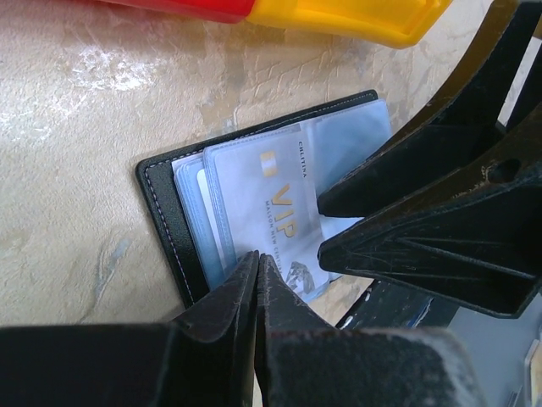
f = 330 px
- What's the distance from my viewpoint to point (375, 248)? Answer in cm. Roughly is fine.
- Measured from the camera, point (375, 248) is 14 centimetres away.
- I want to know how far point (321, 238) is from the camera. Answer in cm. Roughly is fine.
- The estimated depth of point (321, 238) from the camera is 18 centimetres.
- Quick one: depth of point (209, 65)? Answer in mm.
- The depth of point (209, 65) is 142 millimetres.
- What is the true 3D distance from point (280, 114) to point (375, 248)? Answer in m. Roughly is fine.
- Taking depth into account, point (280, 114) and point (375, 248) are 0.08 metres apart.
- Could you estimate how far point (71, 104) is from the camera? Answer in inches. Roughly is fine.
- From the viewpoint of this photo, point (71, 104) is 4 inches away.
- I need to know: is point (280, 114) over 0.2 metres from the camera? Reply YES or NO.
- NO.
